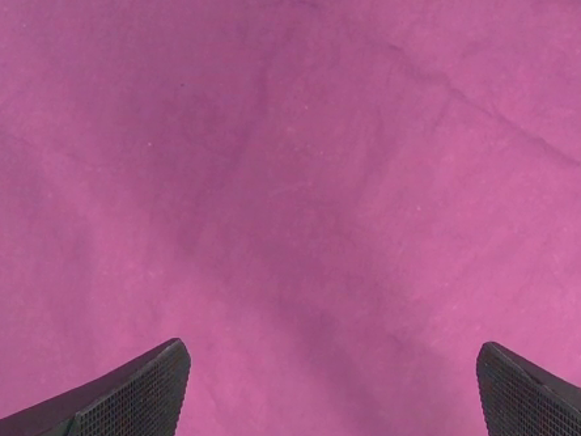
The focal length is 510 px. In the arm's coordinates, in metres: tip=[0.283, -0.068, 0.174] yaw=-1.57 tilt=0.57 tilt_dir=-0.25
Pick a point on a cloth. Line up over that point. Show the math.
Cloth: pixel (334, 177)
Going straight down, the gripper lands at: (291, 238)
Gap right in the picture ~ 0.025 m
Gap up in the picture ~ 0.035 m
Picture right, in the arm's axes = (cos(yaw), sin(yaw)) = (cos(-1.57), sin(-1.57)) = (0.001, -1.000)
Picture up, in the arm's axes = (-sin(yaw), cos(yaw)) = (1.000, 0.001)
Move = gap right * picture right + gap up * picture up = 0.025 * (0.001, -1.000) + 0.035 * (1.000, 0.001) = (0.035, -0.025) m
Goal = tip + move = (0.283, -0.068) + (0.035, -0.025) = (0.318, -0.093) m
Length of the move = sqrt(0.035**2 + (-0.025)**2) = 0.043 m
Already lined up (within 0.02 m)? 0.043 >= 0.02, so no
